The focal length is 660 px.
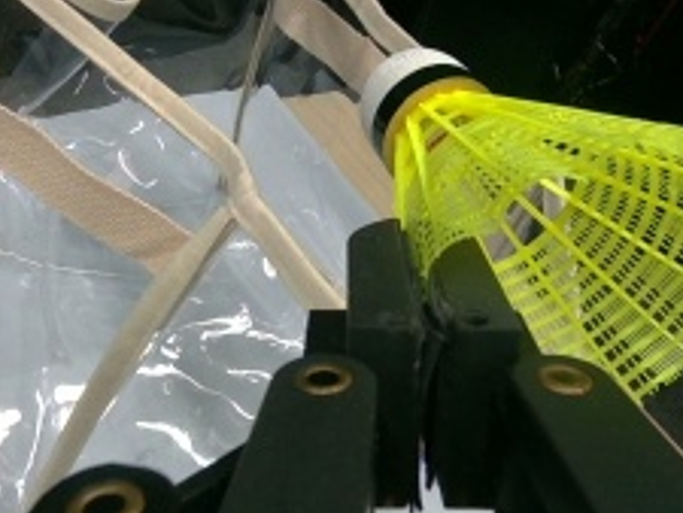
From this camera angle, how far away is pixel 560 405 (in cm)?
6.7

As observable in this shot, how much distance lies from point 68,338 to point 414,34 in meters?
1.207

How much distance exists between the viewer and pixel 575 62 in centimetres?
166.8

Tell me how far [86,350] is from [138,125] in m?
0.193

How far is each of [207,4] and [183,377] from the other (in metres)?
0.203

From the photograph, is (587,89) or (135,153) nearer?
(135,153)

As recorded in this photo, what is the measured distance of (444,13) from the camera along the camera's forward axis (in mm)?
1395

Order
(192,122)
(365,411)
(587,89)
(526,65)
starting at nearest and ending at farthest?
(365,411) → (192,122) → (526,65) → (587,89)

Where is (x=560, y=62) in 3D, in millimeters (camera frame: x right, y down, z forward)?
(552, -491, 1639)

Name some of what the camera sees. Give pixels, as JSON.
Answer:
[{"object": "yellow shuttlecock", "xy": [587, 229]}]

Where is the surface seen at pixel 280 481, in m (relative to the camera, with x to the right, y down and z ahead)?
(-0.005, 0.019, 0.057)

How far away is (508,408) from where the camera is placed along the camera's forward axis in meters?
0.074

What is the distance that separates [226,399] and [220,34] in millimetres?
201

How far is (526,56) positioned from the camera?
1578mm

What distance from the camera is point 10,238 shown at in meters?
0.381

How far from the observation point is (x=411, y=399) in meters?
0.079

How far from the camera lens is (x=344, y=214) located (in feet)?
1.623

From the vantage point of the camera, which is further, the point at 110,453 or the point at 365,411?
the point at 110,453
